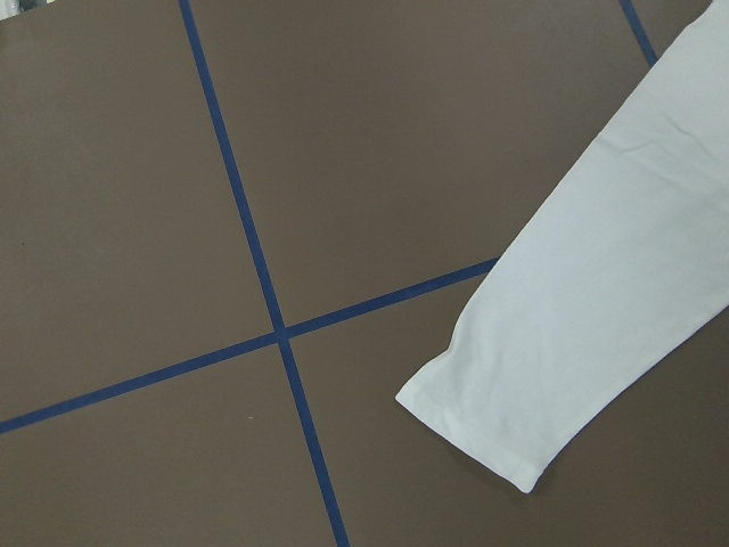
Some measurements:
From the viewpoint of this photo, point (609, 325) is 44.9 cm away.
The camera is separated from point (103, 452) by 45.9 cm.
Between point (31, 190) and point (525, 492), the one more in the foreground is point (525, 492).
Point (474, 275) appears at a camera distance of 46.5 cm.
